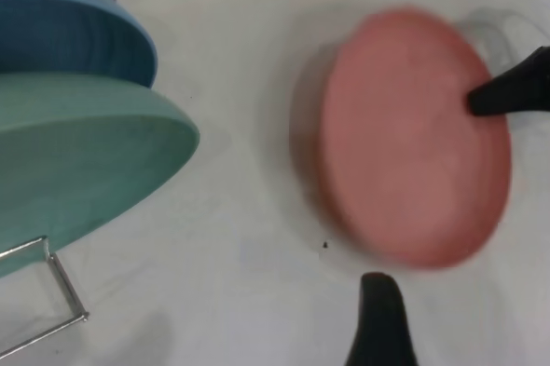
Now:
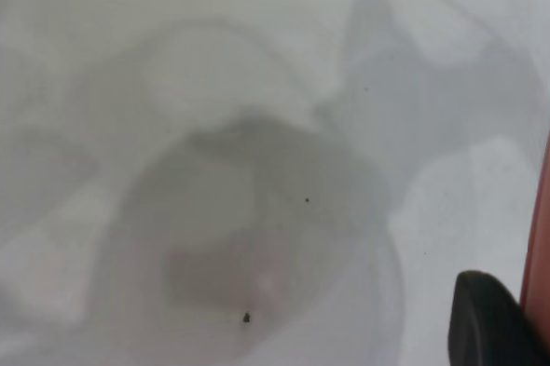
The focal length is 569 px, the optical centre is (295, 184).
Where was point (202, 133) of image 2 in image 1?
[294, 127]
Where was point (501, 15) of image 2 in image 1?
[529, 37]
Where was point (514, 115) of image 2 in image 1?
[539, 118]
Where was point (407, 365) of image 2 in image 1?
[443, 301]
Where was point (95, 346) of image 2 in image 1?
[229, 260]
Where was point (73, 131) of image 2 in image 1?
[214, 124]
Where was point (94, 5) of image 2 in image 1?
[226, 42]
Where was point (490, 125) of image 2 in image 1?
[518, 125]
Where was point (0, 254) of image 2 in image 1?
[175, 198]
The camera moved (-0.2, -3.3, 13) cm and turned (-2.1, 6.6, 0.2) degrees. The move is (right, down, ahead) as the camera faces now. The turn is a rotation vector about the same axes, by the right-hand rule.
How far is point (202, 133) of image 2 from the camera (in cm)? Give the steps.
In image 1: (294, 127)
Lens distortion: small
Corrected for the turn = (294, 127) rotated by (2.1, -6.6, -0.2) degrees = (228, 105)
Disparity in y = 105 − 133 = -28 px
Pixels from centre = 105 − 184 = -79 px
Depth = (focal length × move down − pixels from centre × move ahead) ÷ disparity = (569 × (-3.3) − (-79) × 13) ÷ (-28) = (-1877.7 − (-1027)) ÷ (-28) = -850.7 ÷ (-28) = 30.4 cm
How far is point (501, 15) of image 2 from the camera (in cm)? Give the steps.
In image 1: (529, 37)
Lens distortion: small
Corrected for the turn = (529, 37) rotated by (2.1, -6.6, -0.2) degrees = (457, 20)
Disparity in x = 457 − 501 = -44 px
Pixels from centre = 457 − 295 = 162 px
Depth = (focal length × move right − pixels from centre × move ahead) ÷ disparity = (569 × (-0.2) − 162 × 13) ÷ (-44) = (-113.8 − 2106) ÷ (-44) = -2219.8 ÷ (-44) = 50.5 cm
